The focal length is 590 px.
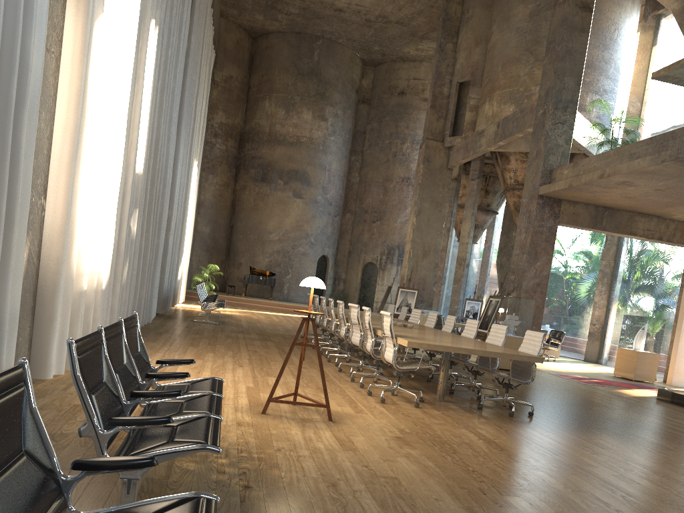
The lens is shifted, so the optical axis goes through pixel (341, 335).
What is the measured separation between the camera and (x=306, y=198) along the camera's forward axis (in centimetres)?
2527

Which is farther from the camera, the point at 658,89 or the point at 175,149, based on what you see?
the point at 658,89

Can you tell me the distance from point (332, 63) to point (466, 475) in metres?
24.3

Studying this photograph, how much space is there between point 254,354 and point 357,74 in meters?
20.9

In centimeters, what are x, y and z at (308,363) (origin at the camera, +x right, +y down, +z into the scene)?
(-52, 42, 916)

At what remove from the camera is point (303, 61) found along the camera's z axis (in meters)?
24.6

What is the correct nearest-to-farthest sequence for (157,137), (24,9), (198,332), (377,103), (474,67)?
(24,9) < (157,137) < (198,332) < (474,67) < (377,103)

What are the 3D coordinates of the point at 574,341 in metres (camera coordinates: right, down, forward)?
(14.41, 0.36, 36.34)

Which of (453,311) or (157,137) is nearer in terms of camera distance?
(157,137)

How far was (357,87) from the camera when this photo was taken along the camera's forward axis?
2653cm

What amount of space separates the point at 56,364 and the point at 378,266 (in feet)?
71.9

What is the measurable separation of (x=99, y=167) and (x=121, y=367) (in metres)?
3.16

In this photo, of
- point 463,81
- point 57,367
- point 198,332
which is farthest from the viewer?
point 463,81

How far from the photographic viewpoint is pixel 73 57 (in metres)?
4.88

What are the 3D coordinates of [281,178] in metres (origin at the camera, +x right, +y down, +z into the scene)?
(-2.58, -6.70, 25.02)

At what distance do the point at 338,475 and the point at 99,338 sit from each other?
5.67ft

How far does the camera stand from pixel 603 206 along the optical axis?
13.2 meters

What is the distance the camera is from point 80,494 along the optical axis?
2.97 metres

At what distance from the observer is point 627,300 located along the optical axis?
3637 centimetres

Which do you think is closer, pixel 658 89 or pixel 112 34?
pixel 112 34

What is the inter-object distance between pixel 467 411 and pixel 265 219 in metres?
19.9

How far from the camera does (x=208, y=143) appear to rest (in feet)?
80.4

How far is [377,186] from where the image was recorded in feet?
87.2
